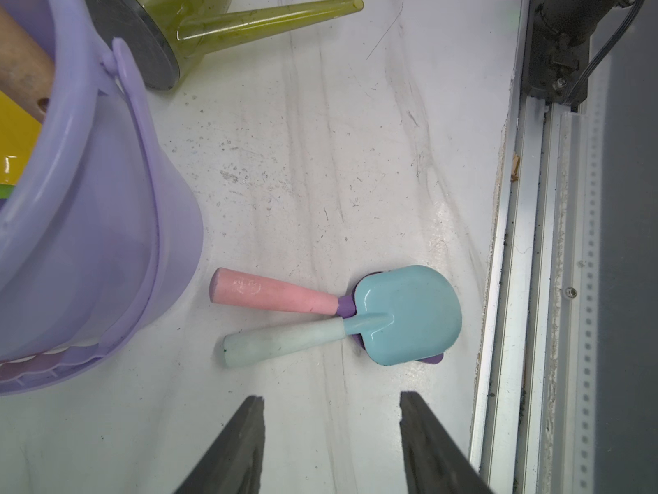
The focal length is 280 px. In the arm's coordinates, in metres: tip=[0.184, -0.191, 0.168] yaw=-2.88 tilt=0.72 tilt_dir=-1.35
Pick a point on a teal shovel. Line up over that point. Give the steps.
Teal shovel: pixel (405, 315)
Where the gripper would land: (316, 357)
Gap right in the picture ≈ 0.074 m
Gap up in the picture ≈ 0.032 m
Picture right, in the arm's axes = (cos(yaw), sin(yaw)) = (cos(-2.88), sin(-2.88)) = (-0.966, -0.259)
Picture up, in the arm's axes = (-sin(yaw), cos(yaw)) = (0.259, -0.966)
Move = gap right · picture right + gap up · picture up = 0.074 · (-0.966, -0.259) + 0.032 · (0.259, -0.966) = (-0.063, -0.050) m
Goal = tip + move = (0.184, -0.191) + (-0.063, -0.050) = (0.121, -0.241) m
Length of the move = √((-0.063)² + (-0.050)²) = 0.080 m
Lined up before the move (within 0.02 m)? 0.080 ≥ 0.02, so no
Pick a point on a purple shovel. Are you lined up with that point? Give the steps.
Purple shovel: pixel (268, 292)
Where the gripper would land: (316, 357)
Gap right in the picture ≈ -0.036 m
Gap up in the picture ≈ 0.047 m
Picture right, in the arm's axes = (cos(yaw), sin(yaw)) = (cos(-2.88), sin(-2.88)) = (-0.966, -0.259)
Picture up, in the arm's axes = (-sin(yaw), cos(yaw)) = (0.259, -0.966)
Move = gap right · picture right + gap up · picture up = -0.036 · (-0.966, -0.259) + 0.047 · (0.259, -0.966) = (0.047, -0.036) m
Goal = tip + move = (0.184, -0.191) + (0.047, -0.036) = (0.231, -0.227) m
Length of the move = √(0.047² + (-0.036)²) = 0.059 m
Lined up (within 0.02 m)? 0.059 ≥ 0.02, so no
